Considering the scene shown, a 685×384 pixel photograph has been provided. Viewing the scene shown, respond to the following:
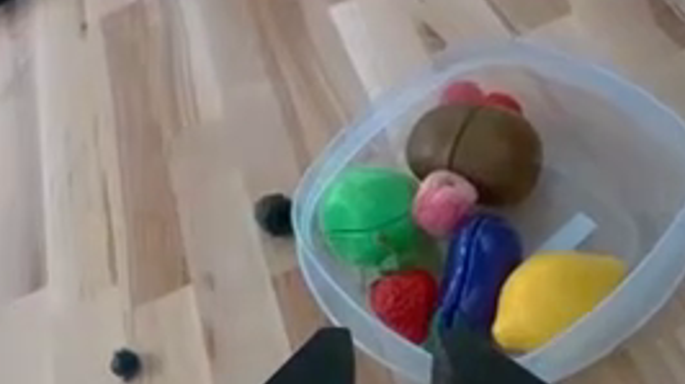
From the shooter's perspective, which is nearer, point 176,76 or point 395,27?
point 395,27

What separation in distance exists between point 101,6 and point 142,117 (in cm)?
14.8

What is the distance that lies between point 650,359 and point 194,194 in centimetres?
27.5

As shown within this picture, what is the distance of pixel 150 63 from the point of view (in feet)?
1.96

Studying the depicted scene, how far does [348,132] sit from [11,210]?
0.23 m

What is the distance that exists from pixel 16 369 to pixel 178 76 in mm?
224

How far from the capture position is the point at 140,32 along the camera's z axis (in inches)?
24.59

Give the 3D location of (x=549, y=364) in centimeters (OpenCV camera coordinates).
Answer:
(8.0, 6.7, 32.3)

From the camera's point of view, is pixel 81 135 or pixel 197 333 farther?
pixel 81 135

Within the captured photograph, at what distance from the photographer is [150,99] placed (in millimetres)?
572

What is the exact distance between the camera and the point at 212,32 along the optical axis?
596mm

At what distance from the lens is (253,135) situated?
0.52m

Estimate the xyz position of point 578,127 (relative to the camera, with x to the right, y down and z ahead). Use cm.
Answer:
(12.4, -3.4, 44.3)

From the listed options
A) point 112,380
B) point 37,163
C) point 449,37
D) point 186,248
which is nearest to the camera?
point 112,380

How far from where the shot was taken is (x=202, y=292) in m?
0.46

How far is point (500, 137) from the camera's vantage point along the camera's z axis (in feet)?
1.29

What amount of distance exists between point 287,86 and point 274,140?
0.151 ft

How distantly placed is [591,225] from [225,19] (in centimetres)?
31.5

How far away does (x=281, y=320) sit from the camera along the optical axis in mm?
427

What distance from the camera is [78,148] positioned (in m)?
0.56

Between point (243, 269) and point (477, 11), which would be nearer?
point (243, 269)

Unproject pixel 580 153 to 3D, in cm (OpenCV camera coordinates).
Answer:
(12.2, -2.0, 43.2)

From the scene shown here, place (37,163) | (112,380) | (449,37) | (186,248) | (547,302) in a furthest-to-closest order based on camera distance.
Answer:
(37,163)
(449,37)
(186,248)
(112,380)
(547,302)
